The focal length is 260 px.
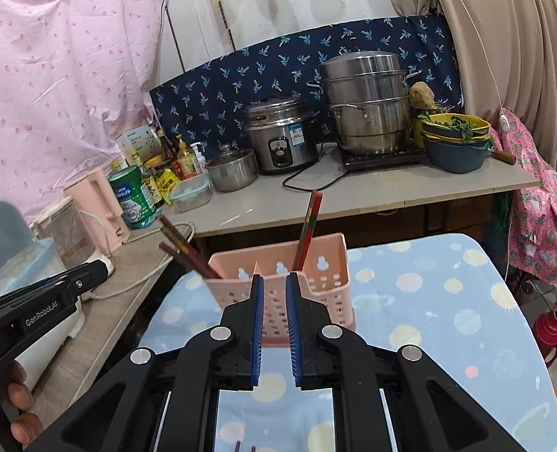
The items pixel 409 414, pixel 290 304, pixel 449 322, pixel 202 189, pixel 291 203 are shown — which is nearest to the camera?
pixel 409 414

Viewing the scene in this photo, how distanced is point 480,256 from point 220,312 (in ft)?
1.682

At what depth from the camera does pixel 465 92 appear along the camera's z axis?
74.4 centimetres

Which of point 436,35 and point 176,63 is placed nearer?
point 436,35

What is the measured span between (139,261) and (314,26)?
3.838 feet

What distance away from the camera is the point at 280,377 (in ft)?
1.038

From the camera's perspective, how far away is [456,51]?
67.9 centimetres

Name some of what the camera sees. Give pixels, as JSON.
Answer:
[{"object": "holder", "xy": [313, 273]}]

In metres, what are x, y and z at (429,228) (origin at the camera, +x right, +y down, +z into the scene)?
(0.490, 0.011, 0.738)

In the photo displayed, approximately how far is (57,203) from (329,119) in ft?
3.490

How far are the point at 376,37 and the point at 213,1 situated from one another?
698 mm

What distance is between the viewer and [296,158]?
2.888ft

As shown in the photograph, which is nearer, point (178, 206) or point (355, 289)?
point (355, 289)

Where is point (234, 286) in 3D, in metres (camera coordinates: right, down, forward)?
(-0.054, 0.076, 0.311)

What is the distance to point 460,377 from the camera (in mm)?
224

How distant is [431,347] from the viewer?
0.924 ft

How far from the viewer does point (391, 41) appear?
810 mm

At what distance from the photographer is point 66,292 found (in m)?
0.104
